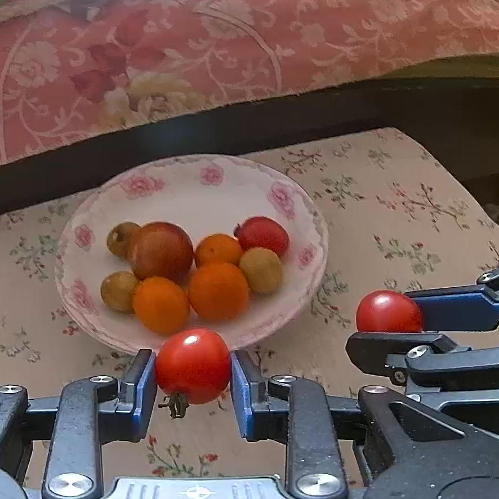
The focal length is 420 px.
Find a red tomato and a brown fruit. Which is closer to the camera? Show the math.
Red tomato: at (384, 311), depth ≈ 16.2 cm
Brown fruit: at (159, 247), depth ≈ 25.8 cm
Compare the depths: 16.2 < 25.8
Closer to the camera: red tomato
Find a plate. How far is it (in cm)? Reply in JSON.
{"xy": [205, 194], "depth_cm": 33.1}
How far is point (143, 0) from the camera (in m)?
0.296
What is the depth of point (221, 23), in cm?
31.0
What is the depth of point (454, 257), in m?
0.275
